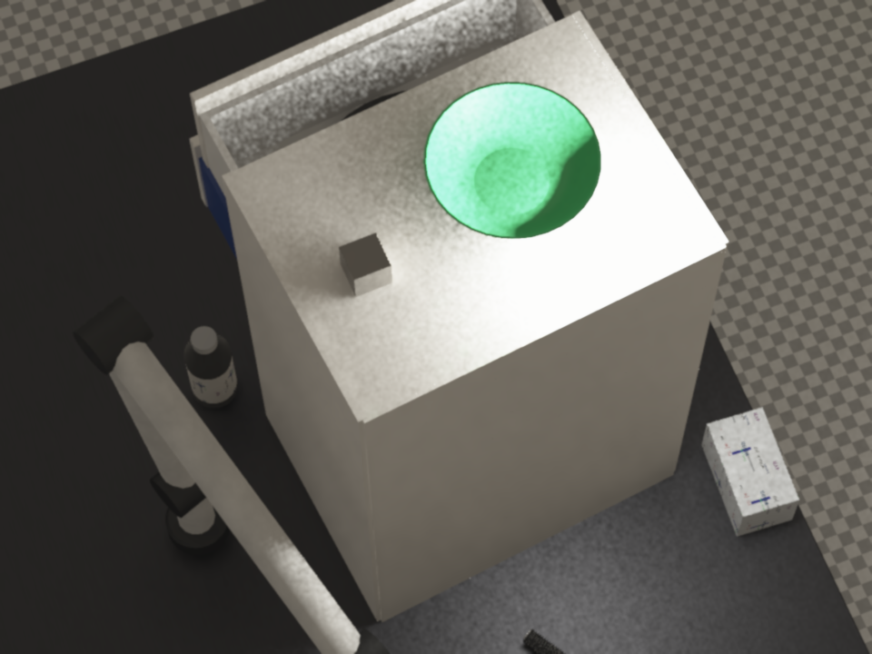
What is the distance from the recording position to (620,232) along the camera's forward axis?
7.740 feet

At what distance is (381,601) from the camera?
9.112 feet

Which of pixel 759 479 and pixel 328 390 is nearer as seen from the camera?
pixel 328 390

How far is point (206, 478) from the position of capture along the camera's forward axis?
2504mm

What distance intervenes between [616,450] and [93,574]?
640mm

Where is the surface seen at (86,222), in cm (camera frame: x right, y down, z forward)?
(-43.8, -13.2, 306.2)

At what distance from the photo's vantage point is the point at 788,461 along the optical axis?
3.918m

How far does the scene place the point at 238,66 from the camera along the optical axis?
3.153m

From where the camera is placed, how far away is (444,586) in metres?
2.846

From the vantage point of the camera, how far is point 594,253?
2.350 metres

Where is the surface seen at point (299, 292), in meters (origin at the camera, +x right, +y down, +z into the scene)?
(-0.131, -0.033, 2.335)

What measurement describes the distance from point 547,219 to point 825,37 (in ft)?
6.607

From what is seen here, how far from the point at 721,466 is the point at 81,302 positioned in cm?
81.2

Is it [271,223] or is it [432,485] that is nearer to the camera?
[271,223]

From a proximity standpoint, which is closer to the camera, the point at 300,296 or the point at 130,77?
the point at 300,296

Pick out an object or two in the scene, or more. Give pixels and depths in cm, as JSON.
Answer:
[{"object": "box", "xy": [749, 471], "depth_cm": 284.5}, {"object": "cube", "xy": [365, 264], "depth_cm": 230.4}]

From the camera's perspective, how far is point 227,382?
291.0cm

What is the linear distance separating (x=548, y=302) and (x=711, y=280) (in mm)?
186
